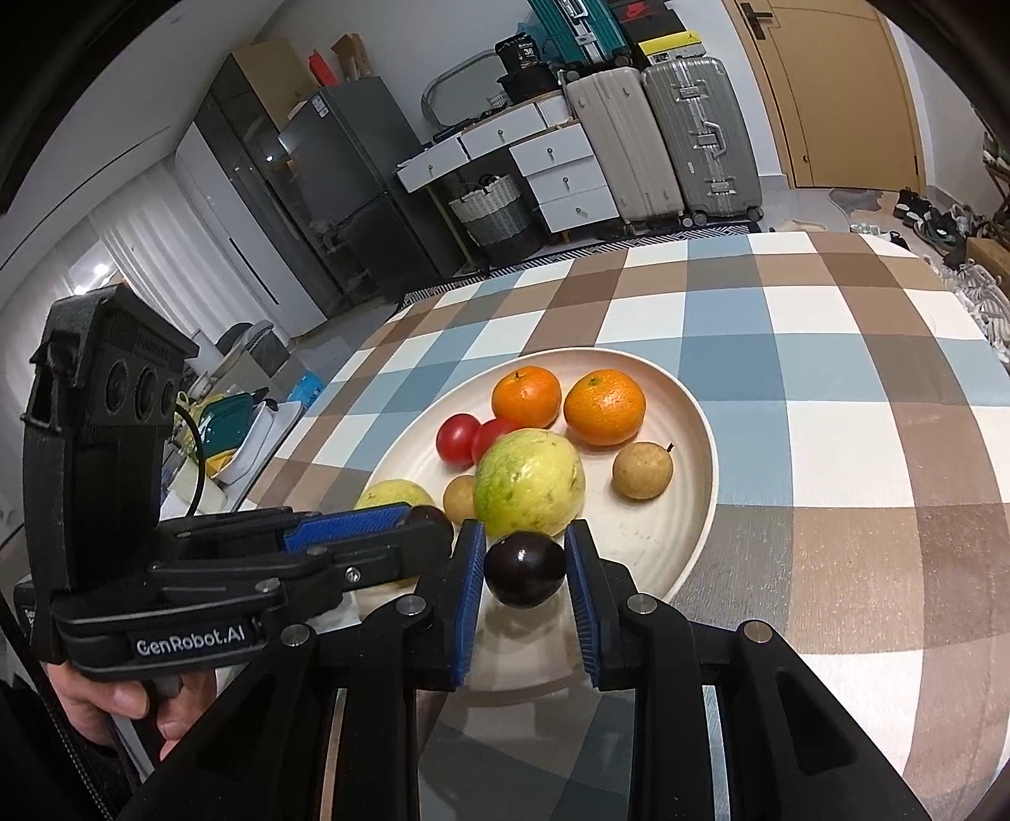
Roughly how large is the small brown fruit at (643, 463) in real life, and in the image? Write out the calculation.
Real size ≈ 2.5 cm
Endpoints: (643, 442), (643, 499)
Size in the image = 499 - 442 = 57 px
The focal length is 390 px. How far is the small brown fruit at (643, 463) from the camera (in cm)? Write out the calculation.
Distance = focal length × real size / size in the image = 390 × 2.5 / 57 = 17.1 cm
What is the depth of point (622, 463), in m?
0.165
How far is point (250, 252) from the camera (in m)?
2.387
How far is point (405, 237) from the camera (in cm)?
188.8
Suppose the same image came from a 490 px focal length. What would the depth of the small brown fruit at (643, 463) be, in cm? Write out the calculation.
Distance = focal length × real size / size in the image = 490 × 2.5 / 57 = 21.5 cm
